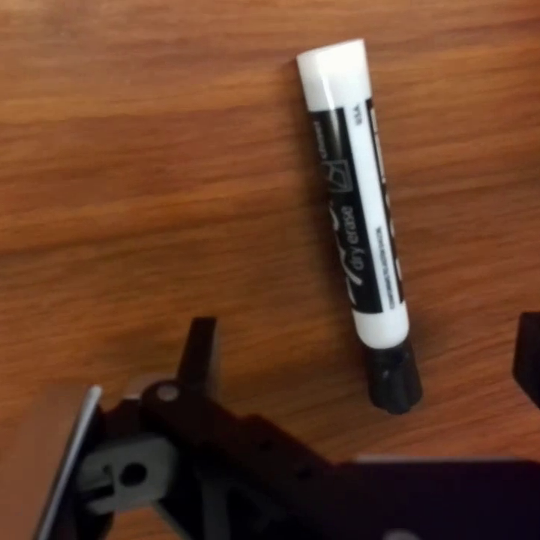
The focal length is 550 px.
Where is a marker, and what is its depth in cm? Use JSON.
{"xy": [332, 66], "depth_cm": 13.5}
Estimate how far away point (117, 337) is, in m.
0.166
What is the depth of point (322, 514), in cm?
7.6
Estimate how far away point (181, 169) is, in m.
0.154
